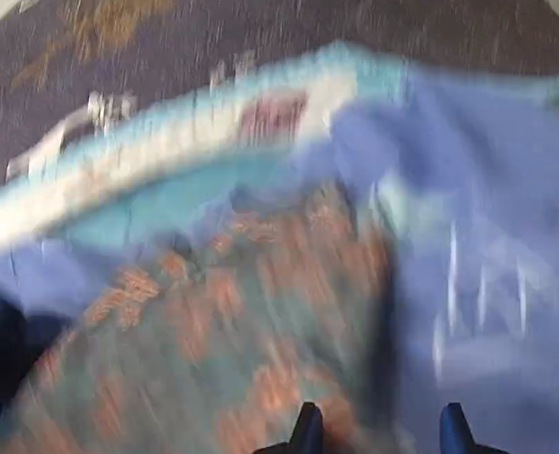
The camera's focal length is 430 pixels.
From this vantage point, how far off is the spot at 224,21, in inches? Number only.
25.9

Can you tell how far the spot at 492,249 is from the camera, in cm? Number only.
17.5

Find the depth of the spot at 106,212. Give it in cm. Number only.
49.6

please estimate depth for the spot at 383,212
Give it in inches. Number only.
8.6

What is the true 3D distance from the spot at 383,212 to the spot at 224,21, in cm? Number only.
57.6

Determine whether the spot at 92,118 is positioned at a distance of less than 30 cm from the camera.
Nope

